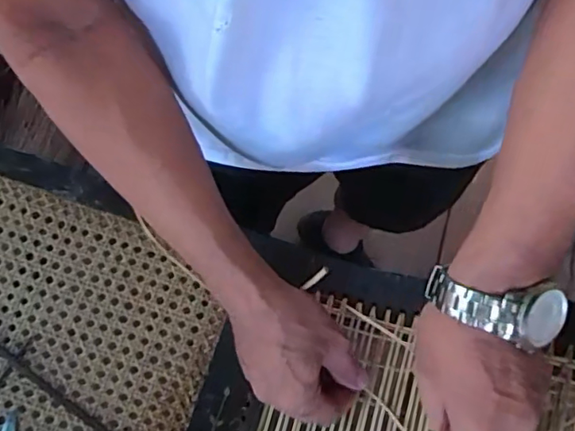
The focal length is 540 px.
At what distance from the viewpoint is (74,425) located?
1.436ft

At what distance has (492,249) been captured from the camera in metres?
0.347

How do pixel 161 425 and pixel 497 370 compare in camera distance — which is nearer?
pixel 497 370

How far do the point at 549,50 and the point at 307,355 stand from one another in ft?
0.788

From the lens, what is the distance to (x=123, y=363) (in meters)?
0.459

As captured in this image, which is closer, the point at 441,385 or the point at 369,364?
the point at 441,385

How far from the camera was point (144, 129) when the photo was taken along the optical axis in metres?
0.344

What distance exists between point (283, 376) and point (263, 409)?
0.311ft

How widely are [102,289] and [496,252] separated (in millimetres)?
321

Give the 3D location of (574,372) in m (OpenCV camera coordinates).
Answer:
(0.202, 0.114, 0.429)

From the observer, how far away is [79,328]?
18.06 inches

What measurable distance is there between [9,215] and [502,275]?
403mm

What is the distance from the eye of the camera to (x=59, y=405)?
1.441ft

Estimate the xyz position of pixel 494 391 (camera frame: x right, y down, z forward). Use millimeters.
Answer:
(123, 108, 356)

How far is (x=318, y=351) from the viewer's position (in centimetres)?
40.7

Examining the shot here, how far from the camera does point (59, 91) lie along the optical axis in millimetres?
324

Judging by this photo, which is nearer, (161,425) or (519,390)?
(519,390)

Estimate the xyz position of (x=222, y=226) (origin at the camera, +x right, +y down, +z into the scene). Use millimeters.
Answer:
(-47, 8, 374)

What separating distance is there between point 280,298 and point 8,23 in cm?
24.9

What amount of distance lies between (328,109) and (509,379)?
0.199 m

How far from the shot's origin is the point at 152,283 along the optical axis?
485 mm
